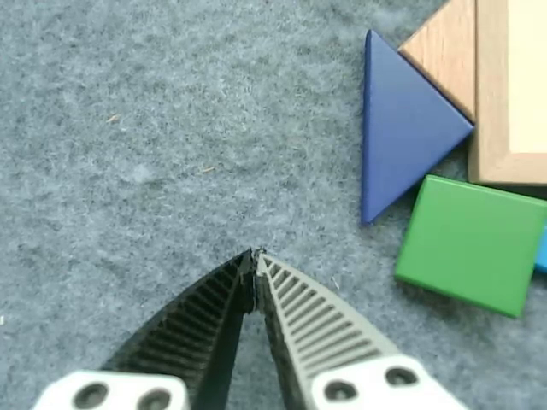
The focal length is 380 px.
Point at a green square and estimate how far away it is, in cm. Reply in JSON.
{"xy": [472, 245], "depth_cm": 11.5}
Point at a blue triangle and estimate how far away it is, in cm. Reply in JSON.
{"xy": [413, 125], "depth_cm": 12.3}
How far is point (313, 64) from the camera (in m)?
0.14
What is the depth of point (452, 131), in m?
0.12
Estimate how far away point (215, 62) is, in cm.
14.0
